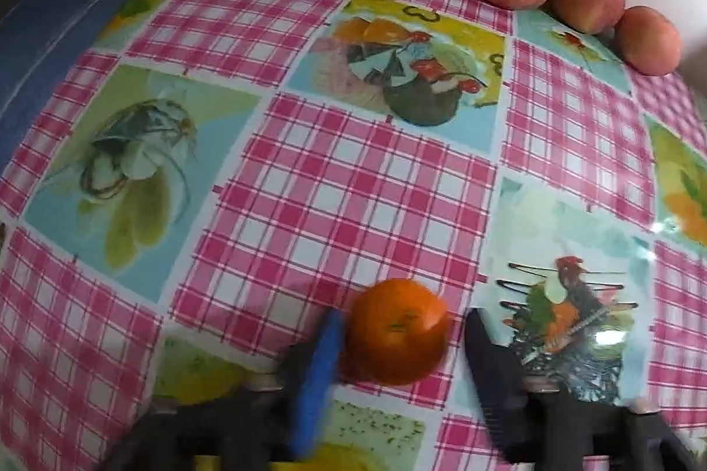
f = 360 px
Let me know the depth of the orange @ column 396, row 325. (Unit: inches) Round it. Tell me briefly. Around 4 in.
Would the orange @ column 396, row 325 make it through a 2.5 in-wide passage? yes
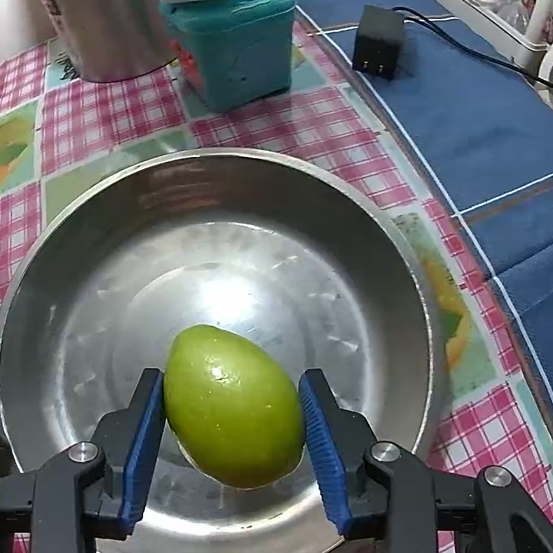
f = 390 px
Let me know the depth of the green fruit @ column 232, row 405. (Unit: inches) Round it. Tell me briefly. Around 4 in.
Would the green fruit @ column 232, row 405 make it through a 3 in-wide passage? yes
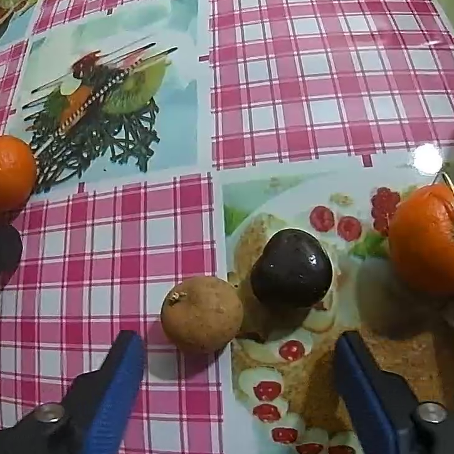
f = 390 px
Let me know the depth of the dark fruit @ column 291, row 273. (Unit: inches) Round it. Tell me briefly. Around 5 in.
Would the dark fruit @ column 291, row 273 make it through a 2 in-wide passage? yes
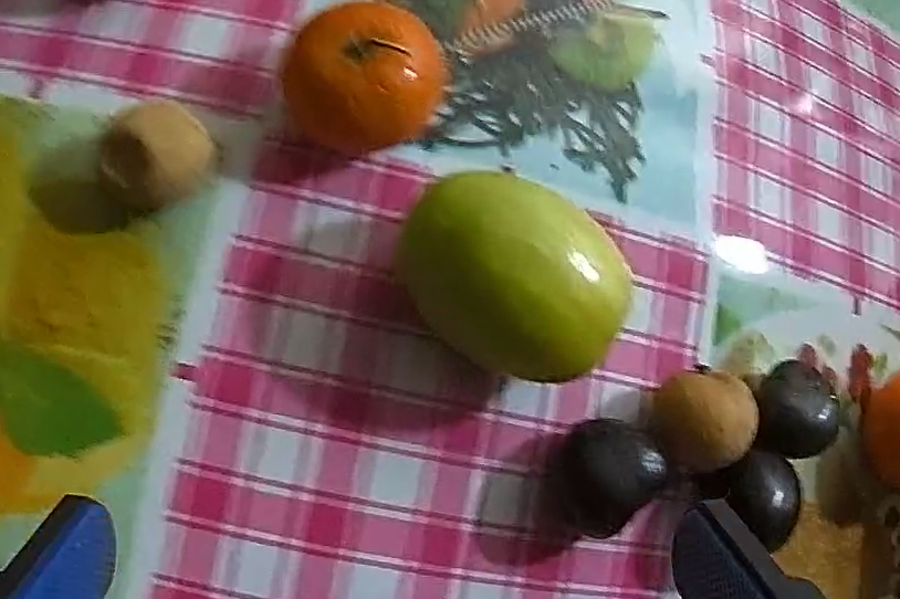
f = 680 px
Let me know the depth of the green apple @ column 516, row 275. (Unit: inches) Round it. Tell me briefly. Around 5 in.
Would the green apple @ column 516, row 275 make it through a 3.9 in-wide passage? yes
